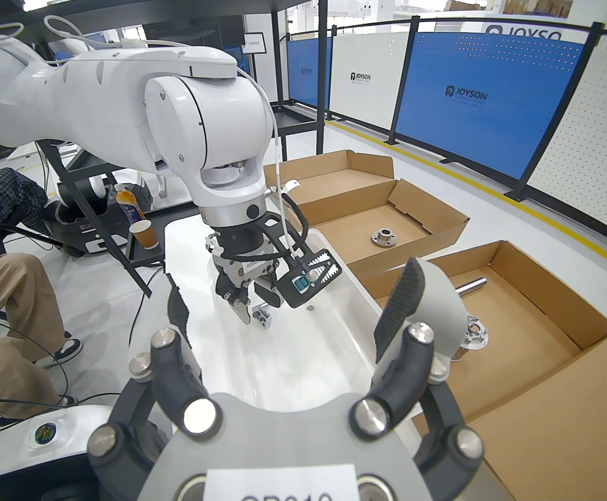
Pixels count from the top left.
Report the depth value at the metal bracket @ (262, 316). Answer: Approximately 366 mm.
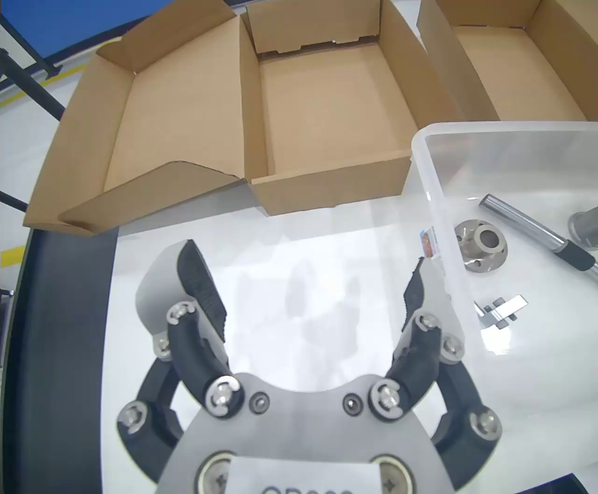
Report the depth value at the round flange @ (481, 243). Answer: Approximately 211 mm.
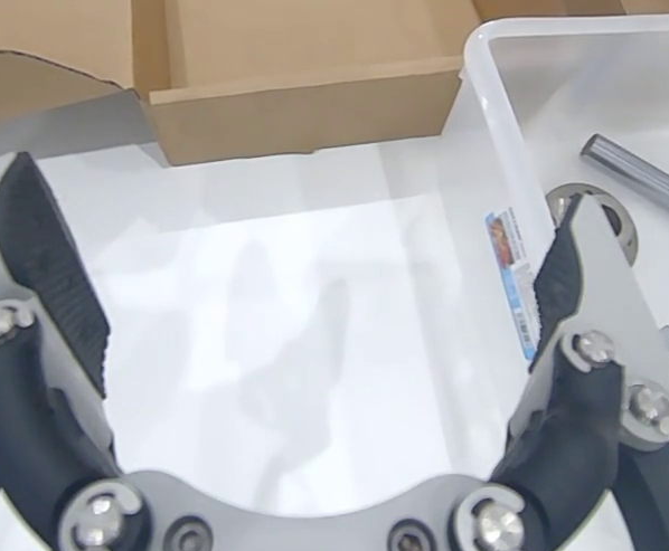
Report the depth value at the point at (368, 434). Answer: Approximately 258 mm.
